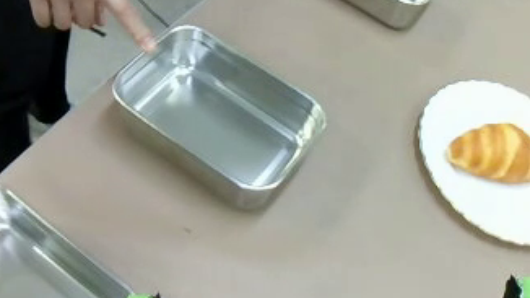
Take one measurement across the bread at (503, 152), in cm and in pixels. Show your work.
Physical span ≈ 6.7 cm
Endpoints: (503, 122), (503, 183)
Apparent span = 183 − 122 = 61 px
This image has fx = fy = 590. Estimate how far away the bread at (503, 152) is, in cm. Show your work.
Distance from the camera = focal length × physical span ÷ apparent span = 590 × 6.7 ÷ 61 = 64.8 cm
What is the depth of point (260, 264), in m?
0.52
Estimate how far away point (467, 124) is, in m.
0.67
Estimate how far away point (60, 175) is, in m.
0.52
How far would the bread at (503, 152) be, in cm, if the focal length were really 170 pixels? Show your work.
Distance from the camera = focal length × physical span ÷ apparent span = 170 × 6.7 ÷ 61 = 18.7 cm
